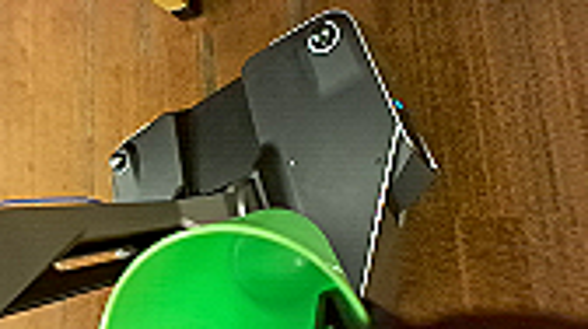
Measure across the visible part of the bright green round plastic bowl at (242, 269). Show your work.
Physical span ≈ 9.0 cm
Edge pixels: (127, 269), (341, 269)
Span in the image = 341 − 127 = 214 px
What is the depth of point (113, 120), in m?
1.193
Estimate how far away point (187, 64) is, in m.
1.040
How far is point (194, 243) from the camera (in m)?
0.148
